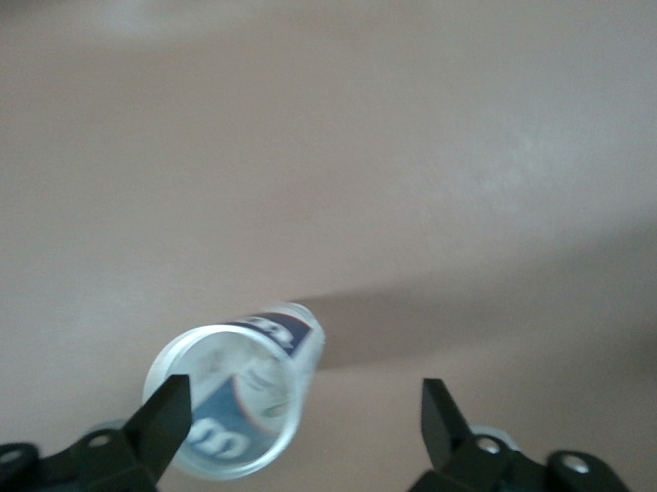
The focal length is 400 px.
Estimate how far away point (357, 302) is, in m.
0.396
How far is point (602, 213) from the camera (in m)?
0.386
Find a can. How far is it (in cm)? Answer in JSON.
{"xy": [249, 366], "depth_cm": 22.7}
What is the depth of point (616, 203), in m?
0.385
